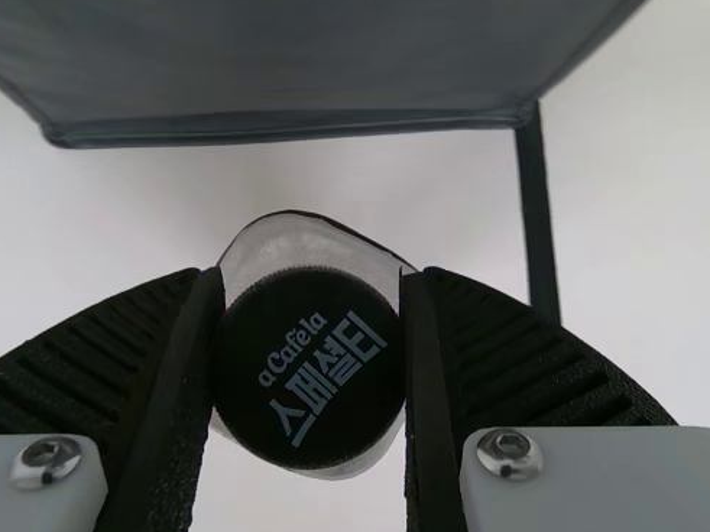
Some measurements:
pixel (587, 220) distance from viewpoint (inches)	14
closer to camera (pixel (464, 239) vs pixel (148, 386))	pixel (148, 386)
front-most of pixel (220, 460), pixel (122, 84)	pixel (122, 84)
pixel (220, 460) to pixel (464, 239) straight line (inches)	8
range to pixel (492, 70) (inches)	11
